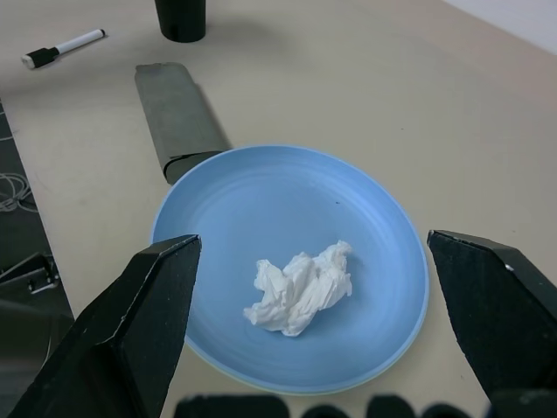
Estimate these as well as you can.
Question: The spot at (184, 322) — depth?
(A) 0.088 m (B) 0.040 m
Answer: A

Question: How far is the spot at (349, 114) from me, looking through this camera?
(A) 0.138 m (B) 0.392 m (C) 0.082 m (D) 0.233 m
Answer: B

Question: Assess if the spot at (386, 369) is at a larger distance from the camera than the spot at (400, 103).
(A) Yes (B) No
Answer: B

Question: Which one is farther, camera-wise: the spot at (177, 321) or the spot at (393, 256)?
(A) the spot at (177, 321) (B) the spot at (393, 256)
Answer: B

Question: Measure the straight-line distance from the spot at (349, 114) to the spot at (393, 256).
(A) 0.198 m (B) 0.102 m
Answer: A

Question: Looking at this photo, what's the depth of the spot at (93, 207)?
(A) 0.387 m (B) 0.271 m
Answer: B

